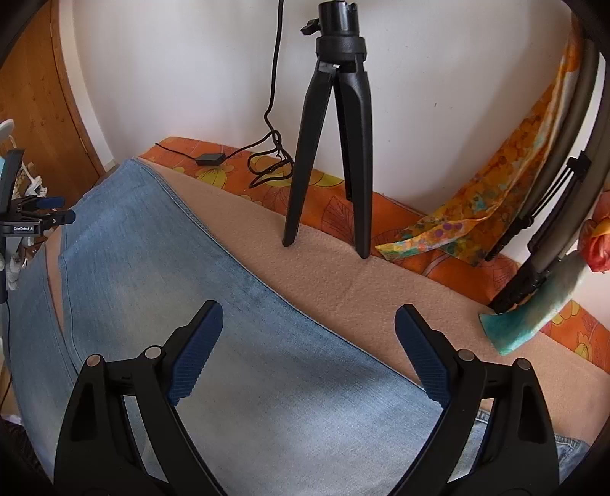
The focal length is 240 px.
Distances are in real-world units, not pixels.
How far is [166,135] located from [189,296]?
489 mm

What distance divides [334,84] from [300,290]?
15.9 centimetres

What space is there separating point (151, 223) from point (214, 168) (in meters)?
0.130

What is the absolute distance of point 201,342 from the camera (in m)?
0.084

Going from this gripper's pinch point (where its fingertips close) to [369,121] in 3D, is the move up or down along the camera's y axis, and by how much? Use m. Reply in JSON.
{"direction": "up", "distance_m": 0.113}

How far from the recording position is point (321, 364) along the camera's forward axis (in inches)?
5.90

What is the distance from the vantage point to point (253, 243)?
0.744 feet

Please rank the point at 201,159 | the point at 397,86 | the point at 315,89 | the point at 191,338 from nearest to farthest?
the point at 191,338 → the point at 315,89 → the point at 397,86 → the point at 201,159

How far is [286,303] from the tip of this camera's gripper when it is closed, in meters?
0.060

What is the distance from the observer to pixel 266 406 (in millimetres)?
135

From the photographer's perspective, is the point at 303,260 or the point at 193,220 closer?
the point at 303,260

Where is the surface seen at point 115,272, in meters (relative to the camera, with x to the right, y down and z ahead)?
(-0.227, 0.039, 0.206)

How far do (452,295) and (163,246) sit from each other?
0.989ft

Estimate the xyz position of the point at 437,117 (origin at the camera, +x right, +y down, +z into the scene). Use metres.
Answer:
(0.120, -0.111, 0.169)

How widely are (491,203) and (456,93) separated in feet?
0.331

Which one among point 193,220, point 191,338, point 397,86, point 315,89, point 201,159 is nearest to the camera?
point 191,338

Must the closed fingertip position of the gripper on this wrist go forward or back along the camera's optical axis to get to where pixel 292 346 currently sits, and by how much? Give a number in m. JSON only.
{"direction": "forward", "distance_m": 0.034}

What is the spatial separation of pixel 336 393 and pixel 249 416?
0.065m

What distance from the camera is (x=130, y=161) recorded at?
39.4 centimetres

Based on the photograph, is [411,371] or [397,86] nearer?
[411,371]

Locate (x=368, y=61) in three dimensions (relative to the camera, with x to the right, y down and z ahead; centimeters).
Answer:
(5.7, -16.5, 16.5)

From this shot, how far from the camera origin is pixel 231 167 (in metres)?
0.320

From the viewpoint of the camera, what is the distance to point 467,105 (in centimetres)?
14.2

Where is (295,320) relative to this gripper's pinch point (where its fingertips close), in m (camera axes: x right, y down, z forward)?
(-0.010, 0.027, 0.046)

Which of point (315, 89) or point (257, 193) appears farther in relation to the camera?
point (257, 193)

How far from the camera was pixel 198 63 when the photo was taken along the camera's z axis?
0.857 feet

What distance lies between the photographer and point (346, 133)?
144 mm
